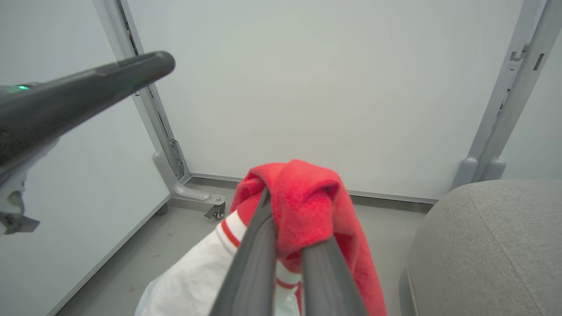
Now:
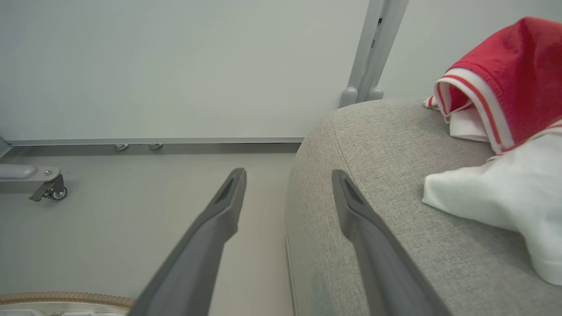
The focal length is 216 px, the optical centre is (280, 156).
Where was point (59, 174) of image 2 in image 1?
[224, 201]
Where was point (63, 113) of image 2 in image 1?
[232, 159]
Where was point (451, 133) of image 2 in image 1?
out of view
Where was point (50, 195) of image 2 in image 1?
[216, 215]
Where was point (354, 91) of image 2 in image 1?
[474, 161]
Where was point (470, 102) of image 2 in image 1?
out of view
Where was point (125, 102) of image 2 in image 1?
[275, 156]
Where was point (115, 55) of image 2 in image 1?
[279, 126]
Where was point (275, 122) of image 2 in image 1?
[390, 181]
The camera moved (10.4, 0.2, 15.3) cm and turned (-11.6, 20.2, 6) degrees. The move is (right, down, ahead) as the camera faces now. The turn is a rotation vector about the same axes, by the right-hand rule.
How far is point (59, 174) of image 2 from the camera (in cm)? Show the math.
Same point in image 1: (224, 201)
Lens distortion: too large to triangulate
Estimated depth ≈ 50.5 cm
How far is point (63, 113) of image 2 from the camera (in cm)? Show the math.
Same point in image 1: (232, 159)
Lens distortion: too large to triangulate
Estimated depth ≈ 51.9 cm
